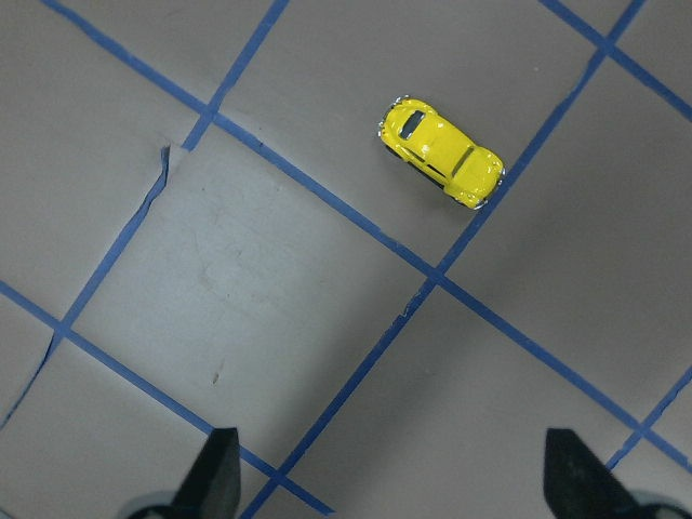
### If I'm looking through this camera, how far away is point 81,104?
approx. 43.1 cm

### How far does the camera sit from point 561,188?
approx. 43.7 cm

### Estimate the distance between the camera and point 52,462.
approx. 47.6 cm

### How far is point 462,119 from where the picture was taken?
approx. 43.1 cm

### How far away from the viewer does point 335,458 sit?
approx. 47.2 cm

